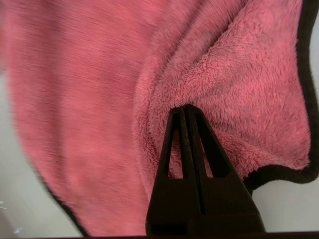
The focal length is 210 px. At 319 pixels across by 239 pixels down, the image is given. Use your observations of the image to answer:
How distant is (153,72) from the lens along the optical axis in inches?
5.19

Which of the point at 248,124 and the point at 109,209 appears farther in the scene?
the point at 109,209

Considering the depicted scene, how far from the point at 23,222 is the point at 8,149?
6.2cm

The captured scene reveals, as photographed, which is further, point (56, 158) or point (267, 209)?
point (56, 158)

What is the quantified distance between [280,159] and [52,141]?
0.508ft

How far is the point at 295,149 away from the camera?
12.4cm

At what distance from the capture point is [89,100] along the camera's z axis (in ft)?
0.488

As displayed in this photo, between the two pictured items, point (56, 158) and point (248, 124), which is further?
point (56, 158)

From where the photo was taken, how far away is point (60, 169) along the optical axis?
161mm

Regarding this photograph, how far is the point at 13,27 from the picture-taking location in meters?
0.142

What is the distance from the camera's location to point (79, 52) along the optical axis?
14.4 cm

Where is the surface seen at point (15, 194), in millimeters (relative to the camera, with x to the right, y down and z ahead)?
(-117, 62, 180)

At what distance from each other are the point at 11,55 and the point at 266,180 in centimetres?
18.2

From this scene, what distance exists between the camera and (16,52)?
0.481ft

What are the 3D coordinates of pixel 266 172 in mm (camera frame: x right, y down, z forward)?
(64, 32, 124)

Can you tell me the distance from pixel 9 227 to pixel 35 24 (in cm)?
16.5

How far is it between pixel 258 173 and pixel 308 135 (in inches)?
1.47

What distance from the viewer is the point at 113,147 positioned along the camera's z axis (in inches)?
5.92

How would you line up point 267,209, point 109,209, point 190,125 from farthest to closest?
point 109,209 > point 267,209 > point 190,125

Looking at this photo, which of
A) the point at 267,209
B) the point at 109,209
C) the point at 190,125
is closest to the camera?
the point at 190,125

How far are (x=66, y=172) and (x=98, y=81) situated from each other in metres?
0.072

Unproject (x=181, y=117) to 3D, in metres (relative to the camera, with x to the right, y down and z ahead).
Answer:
(0.011, -0.001, 0.113)

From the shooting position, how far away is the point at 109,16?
14.2 cm
